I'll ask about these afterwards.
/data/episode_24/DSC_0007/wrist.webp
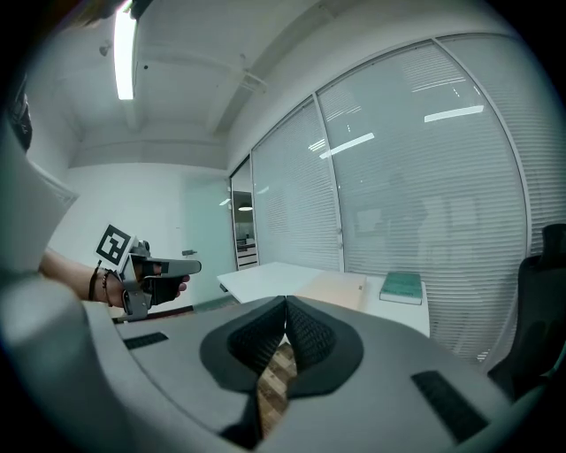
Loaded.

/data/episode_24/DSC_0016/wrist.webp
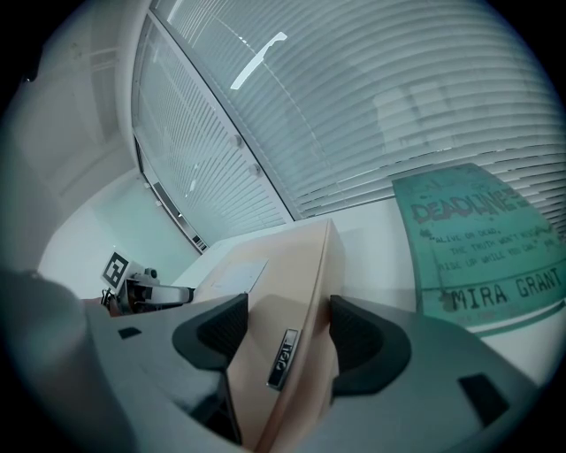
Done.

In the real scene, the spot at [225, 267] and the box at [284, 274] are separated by 4.2 in, point to point.
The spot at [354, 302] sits 3.2 in from the camera.
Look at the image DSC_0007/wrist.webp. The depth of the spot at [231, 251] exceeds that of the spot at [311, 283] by 67.9 in.
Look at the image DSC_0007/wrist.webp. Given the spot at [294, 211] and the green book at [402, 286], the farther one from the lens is the spot at [294, 211].
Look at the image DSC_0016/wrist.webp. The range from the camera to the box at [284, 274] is 4.9 in.
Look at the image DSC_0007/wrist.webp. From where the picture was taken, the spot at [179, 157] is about 78.2 in away.
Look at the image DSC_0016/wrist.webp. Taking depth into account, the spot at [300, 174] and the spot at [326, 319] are 12.3 in apart.
